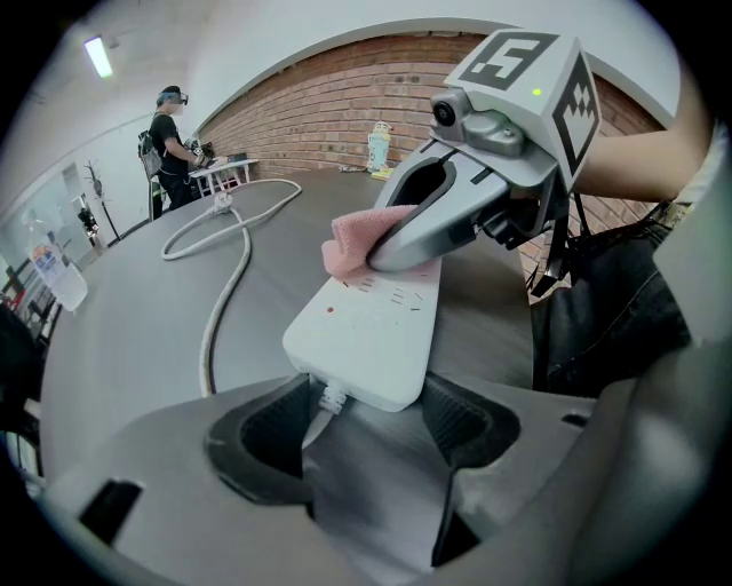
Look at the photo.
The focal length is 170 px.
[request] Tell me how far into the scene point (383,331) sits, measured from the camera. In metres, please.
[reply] Roughly 0.102 meters
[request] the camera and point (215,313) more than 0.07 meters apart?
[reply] Yes
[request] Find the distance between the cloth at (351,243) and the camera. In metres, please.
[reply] Roughly 0.103 meters
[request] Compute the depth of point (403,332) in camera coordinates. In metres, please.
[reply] Roughly 0.103 meters
